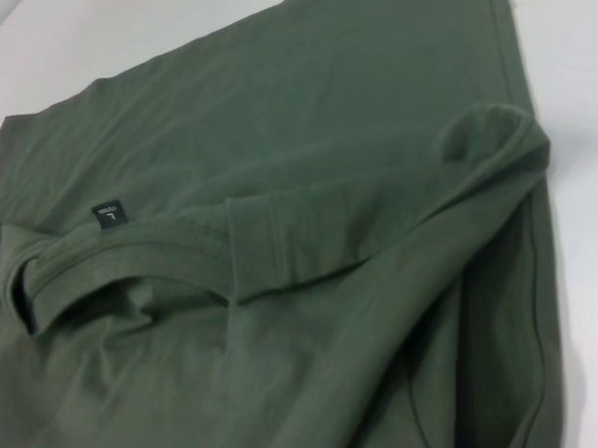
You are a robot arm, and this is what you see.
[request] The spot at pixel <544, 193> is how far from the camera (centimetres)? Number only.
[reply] 25.9
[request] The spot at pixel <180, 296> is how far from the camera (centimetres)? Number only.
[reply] 33.2
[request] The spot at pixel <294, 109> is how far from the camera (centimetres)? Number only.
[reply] 40.5
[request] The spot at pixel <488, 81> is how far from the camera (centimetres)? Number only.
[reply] 32.5
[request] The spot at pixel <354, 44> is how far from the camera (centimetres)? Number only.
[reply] 41.9
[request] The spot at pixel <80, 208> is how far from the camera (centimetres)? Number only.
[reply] 45.9
